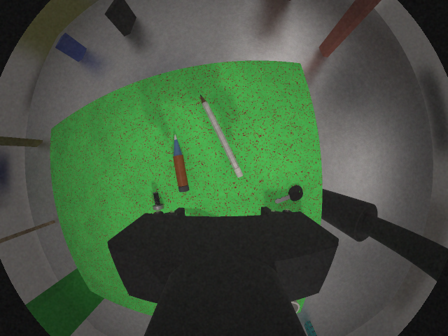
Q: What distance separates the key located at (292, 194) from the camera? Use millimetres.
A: 225 mm.
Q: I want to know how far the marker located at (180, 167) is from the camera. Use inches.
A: 8.5 in.
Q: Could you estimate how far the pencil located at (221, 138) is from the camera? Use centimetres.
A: 22.0 cm.
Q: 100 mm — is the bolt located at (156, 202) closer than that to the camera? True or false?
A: False.
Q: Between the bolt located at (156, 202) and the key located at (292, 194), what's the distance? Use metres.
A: 0.220 m.
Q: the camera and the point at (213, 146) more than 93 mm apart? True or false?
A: True.
